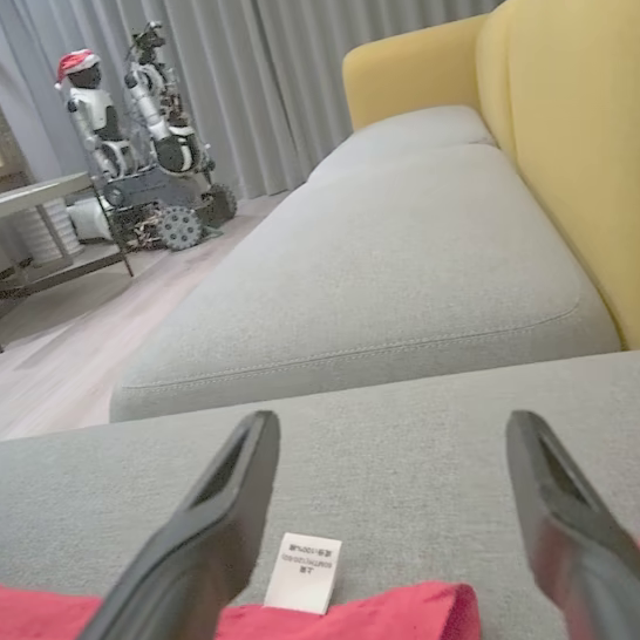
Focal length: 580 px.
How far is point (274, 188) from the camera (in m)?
3.607
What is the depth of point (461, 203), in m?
0.899
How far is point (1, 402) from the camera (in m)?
1.567
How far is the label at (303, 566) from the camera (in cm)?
25.5
